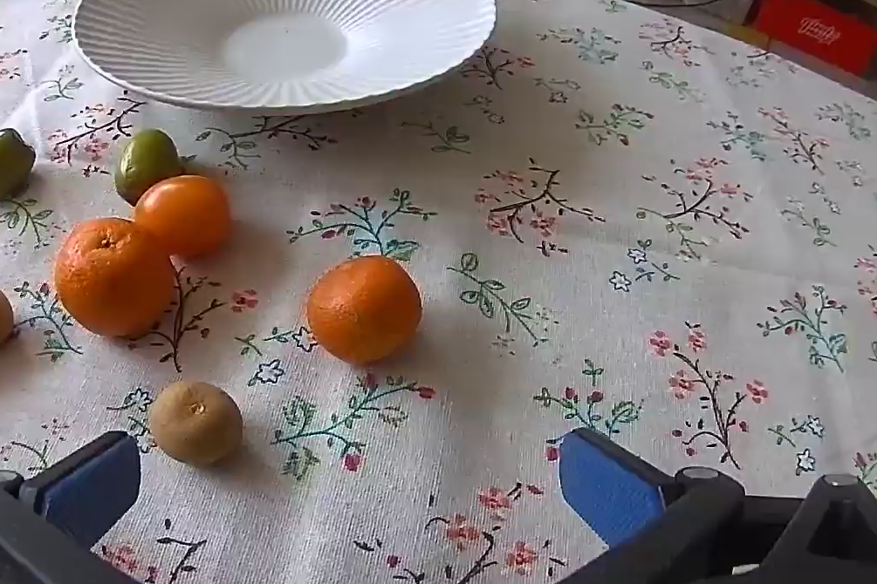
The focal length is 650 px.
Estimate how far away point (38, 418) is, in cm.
19.5
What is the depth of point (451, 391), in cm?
20.5
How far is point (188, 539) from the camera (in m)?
0.172
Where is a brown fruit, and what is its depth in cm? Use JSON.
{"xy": [195, 423], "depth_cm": 17.6}
